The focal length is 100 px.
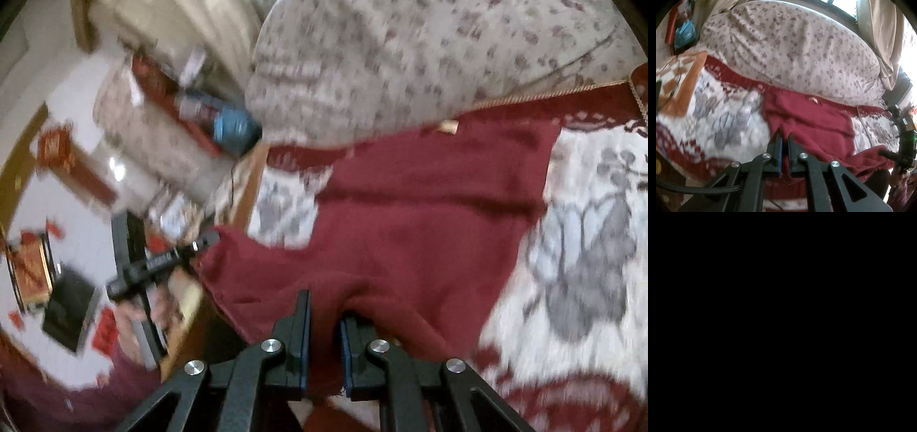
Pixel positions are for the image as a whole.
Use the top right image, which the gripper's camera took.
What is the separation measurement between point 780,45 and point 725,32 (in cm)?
36.0

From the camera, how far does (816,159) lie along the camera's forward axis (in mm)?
69

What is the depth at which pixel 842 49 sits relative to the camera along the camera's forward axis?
1.674 ft

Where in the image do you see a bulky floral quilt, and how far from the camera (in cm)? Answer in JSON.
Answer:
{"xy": [794, 45], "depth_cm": 48.9}

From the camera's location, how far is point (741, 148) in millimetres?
225

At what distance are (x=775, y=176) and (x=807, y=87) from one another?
0.539 meters

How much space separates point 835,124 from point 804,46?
0.433 m

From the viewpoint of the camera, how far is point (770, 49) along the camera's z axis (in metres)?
0.493

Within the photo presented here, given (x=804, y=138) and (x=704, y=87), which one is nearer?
(x=804, y=138)

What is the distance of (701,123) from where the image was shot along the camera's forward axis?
0.239 meters

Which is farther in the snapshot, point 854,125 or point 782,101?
point 854,125

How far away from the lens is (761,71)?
1.657ft

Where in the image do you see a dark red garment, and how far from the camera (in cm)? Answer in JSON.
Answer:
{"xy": [812, 120], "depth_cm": 35.3}

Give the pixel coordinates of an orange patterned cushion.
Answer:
(679, 84)

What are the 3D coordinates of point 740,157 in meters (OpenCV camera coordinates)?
(-0.114, 0.127, 0.208)

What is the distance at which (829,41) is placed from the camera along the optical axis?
0.488 meters

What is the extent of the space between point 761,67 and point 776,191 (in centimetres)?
53.3

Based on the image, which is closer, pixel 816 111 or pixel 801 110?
pixel 801 110

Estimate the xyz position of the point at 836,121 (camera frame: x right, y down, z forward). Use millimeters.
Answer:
(217, 65, 396)

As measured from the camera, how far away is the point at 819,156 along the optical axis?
127 mm
